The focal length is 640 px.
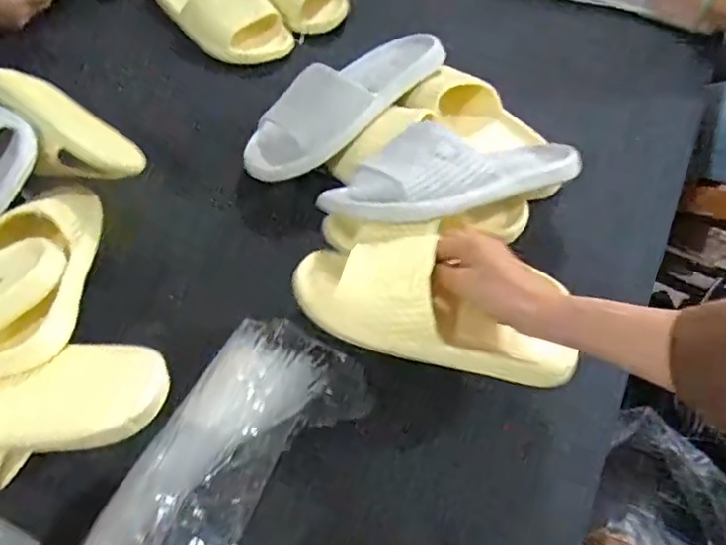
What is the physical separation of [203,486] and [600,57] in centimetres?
88.1

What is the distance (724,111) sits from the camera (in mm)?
1054

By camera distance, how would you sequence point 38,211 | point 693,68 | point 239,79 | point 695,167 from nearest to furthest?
point 38,211, point 239,79, point 693,68, point 695,167

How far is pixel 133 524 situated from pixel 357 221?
31.3cm

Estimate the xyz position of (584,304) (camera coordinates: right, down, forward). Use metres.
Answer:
(0.164, 0.024, 0.476)

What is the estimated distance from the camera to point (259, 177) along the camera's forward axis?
2.302 ft

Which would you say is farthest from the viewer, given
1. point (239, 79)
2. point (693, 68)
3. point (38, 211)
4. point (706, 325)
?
point (693, 68)

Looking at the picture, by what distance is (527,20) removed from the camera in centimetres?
98.1

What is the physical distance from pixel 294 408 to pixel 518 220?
0.317 m

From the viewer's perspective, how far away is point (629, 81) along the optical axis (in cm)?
104.4

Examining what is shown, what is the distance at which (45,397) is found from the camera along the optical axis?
1.635 ft

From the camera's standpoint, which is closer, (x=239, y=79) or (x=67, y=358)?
(x=67, y=358)

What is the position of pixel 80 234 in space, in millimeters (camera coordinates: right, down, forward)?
(-271, -37, 621)

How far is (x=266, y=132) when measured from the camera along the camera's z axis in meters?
0.717

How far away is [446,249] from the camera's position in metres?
0.544

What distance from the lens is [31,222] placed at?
0.575 meters

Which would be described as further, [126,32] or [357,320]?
[126,32]

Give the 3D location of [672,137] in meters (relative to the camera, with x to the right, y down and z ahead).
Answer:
(0.536, -0.234, 1.110)

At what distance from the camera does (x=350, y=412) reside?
0.556 m

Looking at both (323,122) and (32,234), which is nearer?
(32,234)

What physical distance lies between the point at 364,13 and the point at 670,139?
57.4cm

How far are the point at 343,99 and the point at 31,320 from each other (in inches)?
14.77

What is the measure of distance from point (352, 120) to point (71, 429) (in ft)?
1.345
